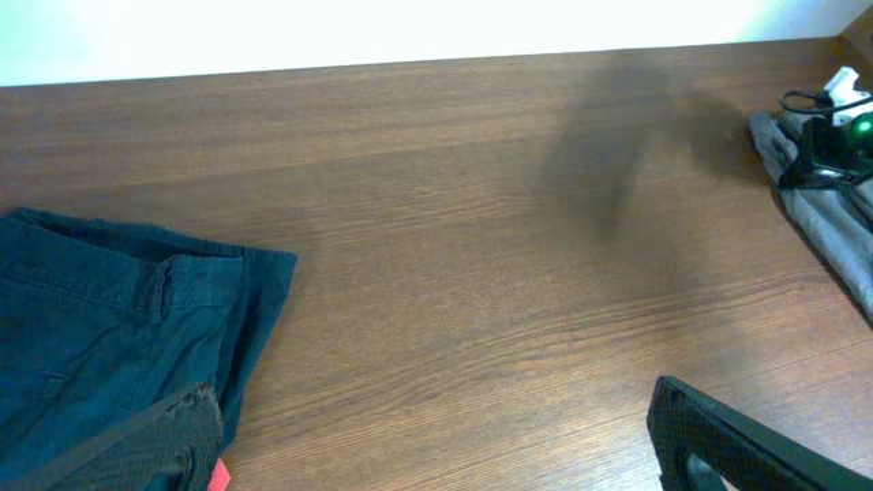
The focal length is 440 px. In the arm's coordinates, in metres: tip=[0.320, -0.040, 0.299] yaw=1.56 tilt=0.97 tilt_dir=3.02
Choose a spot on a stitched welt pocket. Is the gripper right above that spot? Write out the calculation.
Stitched welt pocket: at (25, 382)
Where the gripper would land: (374, 465)
Offset right in the picture ≈ -0.229 m
Offset up in the picture ≈ 0.041 m
Picture right, in the arm's axes = (cos(yaw), sin(yaw)) = (cos(1.56), sin(1.56)) = (0.011, 1.000)
Picture up, in the arm's axes = (-sin(yaw), cos(yaw)) = (-1.000, 0.011)
Move = offset right × picture right + offset up × picture up = -0.229 × (0.011, 1.000) + 0.041 × (-1.000, 0.011) = (-0.044, -0.229) m
Goal = tip + move = (0.320, -0.040) + (-0.044, -0.229) = (0.276, -0.269) m
Distance to move = √((-0.044)² + (-0.229)²) = 0.233 m
Lined up (within 0.02 m)? 0.233 ≥ 0.02, so no
